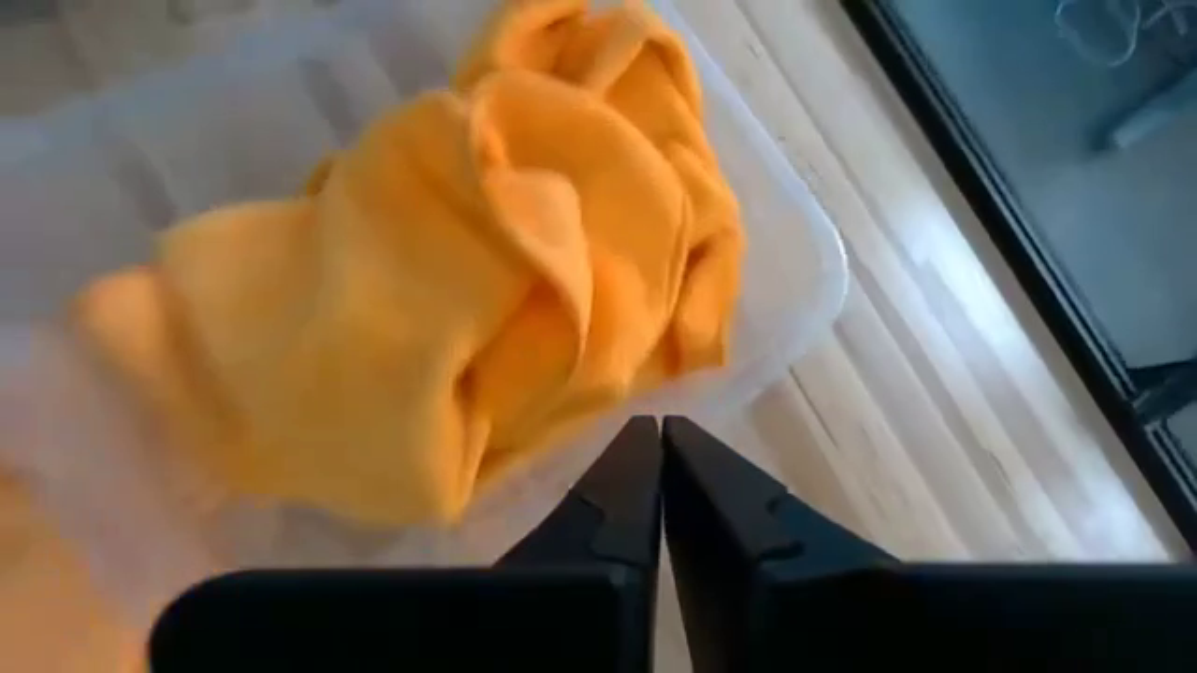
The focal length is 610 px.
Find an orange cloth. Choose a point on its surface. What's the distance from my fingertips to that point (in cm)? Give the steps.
Where the fingertips would meet: pixel (668, 439), depth: about 10.9 cm
Orange cloth: pixel (371, 329), depth: about 18.6 cm
Forward = object depth - fingertip depth = 18.6 - 10.9 = 7.7 cm
Right of the fingertips: about -8.3 cm
Down from the fingertips: about -2.0 cm
Distance = sqrt(forward^2 + right^2 + down^2) = sqrt(7.7^2 + (-8.3)^2 + (-2.0)^2) = 11.5 cm
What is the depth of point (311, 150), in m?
0.336
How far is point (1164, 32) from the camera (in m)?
2.242
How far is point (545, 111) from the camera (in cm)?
22.5
